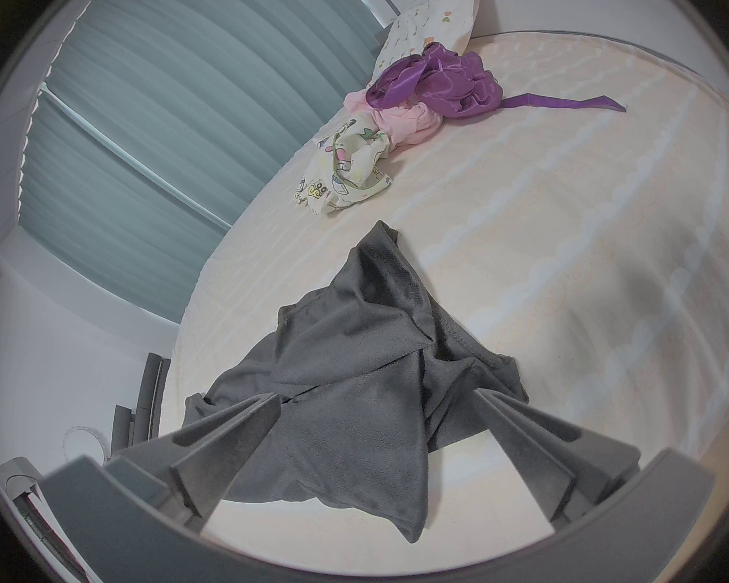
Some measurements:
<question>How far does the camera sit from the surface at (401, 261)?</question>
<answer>Approximately 18.0 cm.</answer>
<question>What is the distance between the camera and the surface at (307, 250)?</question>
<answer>Approximately 33.5 cm.</answer>
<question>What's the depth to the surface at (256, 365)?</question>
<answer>Approximately 27.0 cm.</answer>
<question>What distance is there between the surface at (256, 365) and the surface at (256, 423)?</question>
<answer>Approximately 23.4 cm.</answer>
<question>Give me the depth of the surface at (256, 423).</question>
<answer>Approximately 7.0 cm.</answer>
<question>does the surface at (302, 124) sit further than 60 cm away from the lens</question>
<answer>Yes.</answer>
